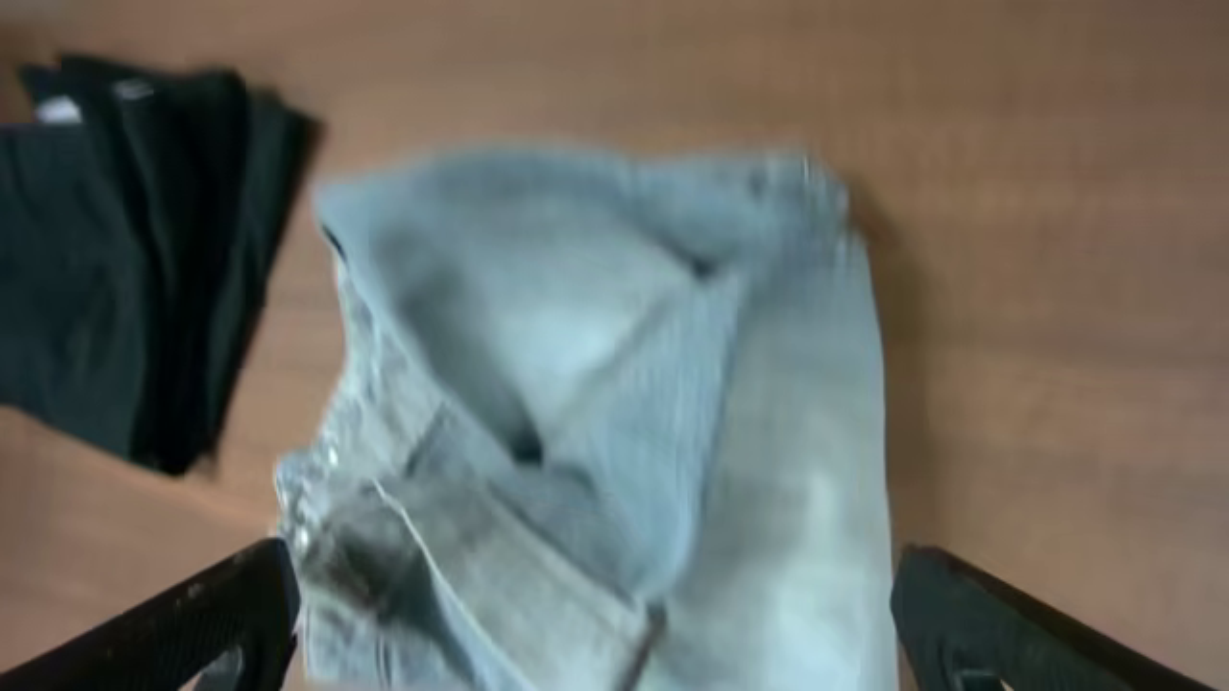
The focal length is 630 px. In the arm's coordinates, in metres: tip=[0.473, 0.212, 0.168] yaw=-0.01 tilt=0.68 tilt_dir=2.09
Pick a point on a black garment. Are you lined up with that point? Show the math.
Black garment: at (146, 190)
Spot straight below the gripper: (760, 491)
Gap right in the image ≈ -0.357 m
Gap up in the image ≈ 0.163 m
Image right, in the arm's axes = (cos(yaw), sin(yaw)) = (cos(-0.01), sin(-0.01)) = (1.000, -0.010)
Image up, in the arm's axes = (-sin(yaw), cos(yaw)) = (0.010, 1.000)
Move = gap right · image right + gap up · image up = -0.357 · (1.000, -0.010) + 0.163 · (0.010, 1.000) = (-0.355, 0.167) m
Goal = tip + move = (0.473, 0.212) + (-0.355, 0.167) = (0.118, 0.379) m
Distance to move = √((-0.355)² + 0.167²) = 0.392 m
Lined up (within 0.02 m)? 0.392 ≥ 0.02, so no
